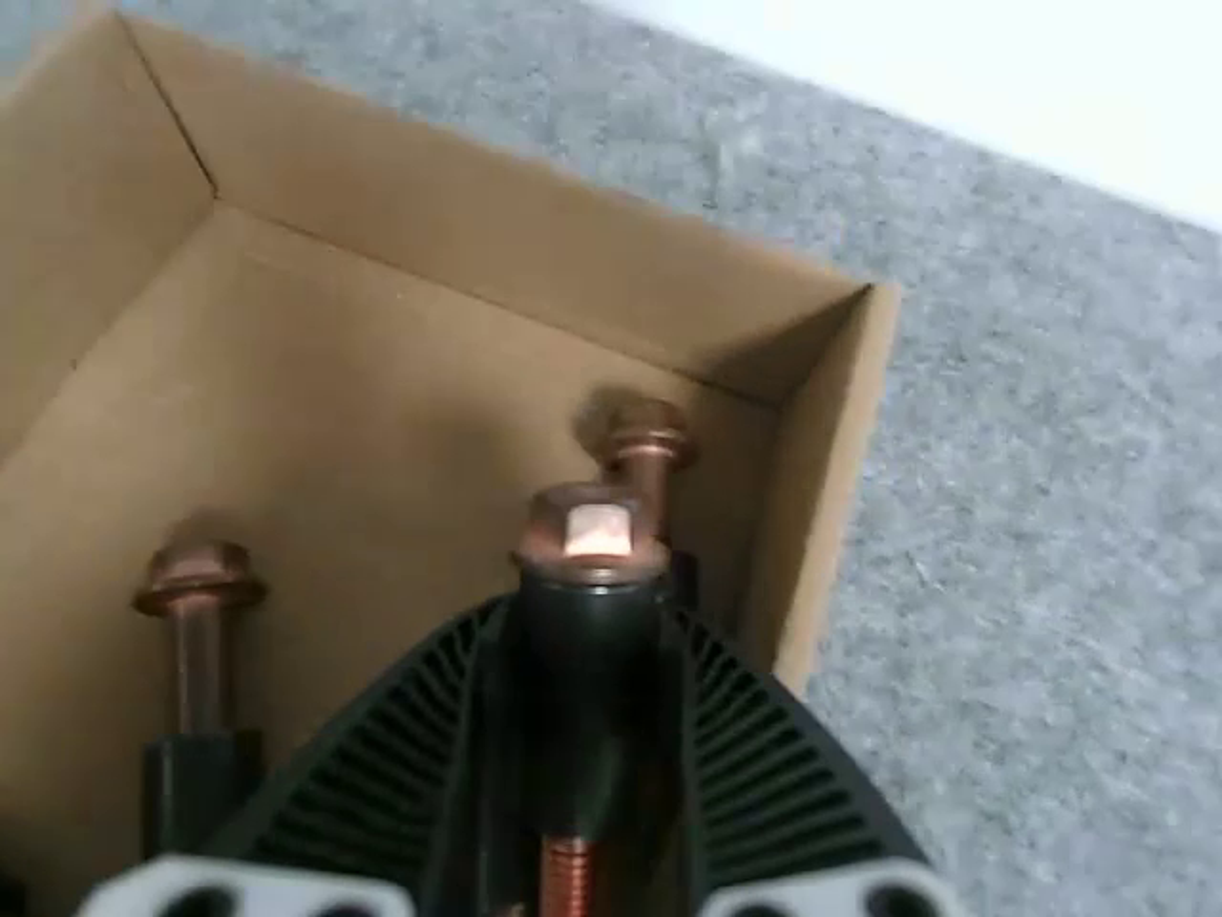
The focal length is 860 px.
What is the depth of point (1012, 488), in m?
0.186
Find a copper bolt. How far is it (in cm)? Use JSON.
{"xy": [197, 583], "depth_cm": 14.3}
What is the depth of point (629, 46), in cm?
22.8
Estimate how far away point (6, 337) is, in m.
0.154
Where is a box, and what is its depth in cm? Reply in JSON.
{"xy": [312, 325], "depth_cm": 18.4}
